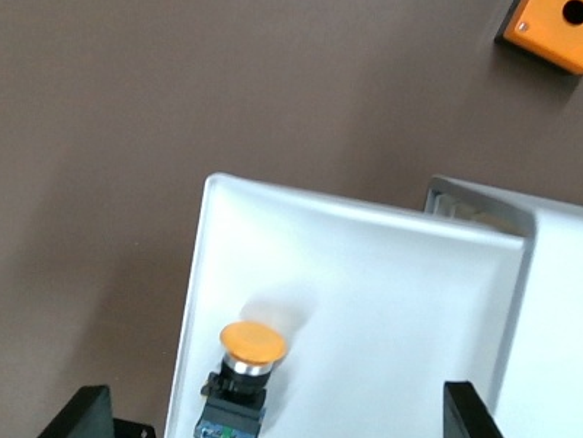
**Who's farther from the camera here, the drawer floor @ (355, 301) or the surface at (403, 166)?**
surface at (403, 166)

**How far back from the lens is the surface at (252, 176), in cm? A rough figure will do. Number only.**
55

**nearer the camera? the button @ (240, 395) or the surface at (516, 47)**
button @ (240, 395)

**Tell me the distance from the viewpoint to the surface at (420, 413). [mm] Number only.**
335

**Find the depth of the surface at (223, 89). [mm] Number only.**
535

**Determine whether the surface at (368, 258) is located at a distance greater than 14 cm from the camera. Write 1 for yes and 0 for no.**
1

